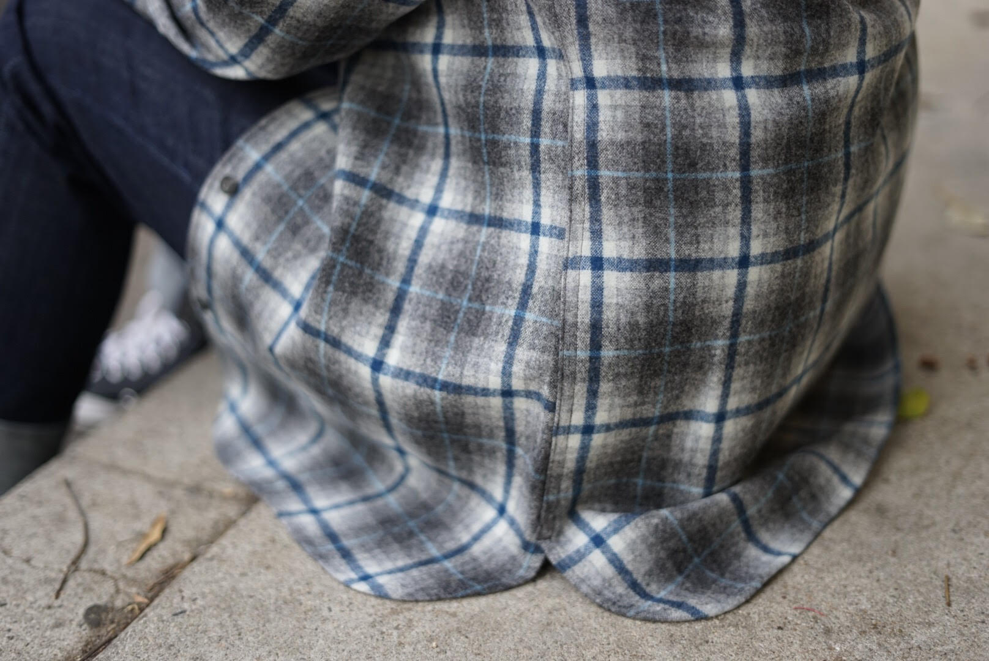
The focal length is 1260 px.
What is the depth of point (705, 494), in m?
0.897
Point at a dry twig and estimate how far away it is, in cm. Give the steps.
Position in the image: (81, 545)
Opposite edges: (60, 596), (67, 478)
Size in pixels = sqrt((67 - 60)^2 + (596 - 478)^2) = 118 px
True size: about 9.0 cm
Depth = focal length * true size / size in pixels = 1260 * 9.0 / 118 = 96.1 cm
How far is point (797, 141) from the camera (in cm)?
80.7
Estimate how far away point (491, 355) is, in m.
0.837
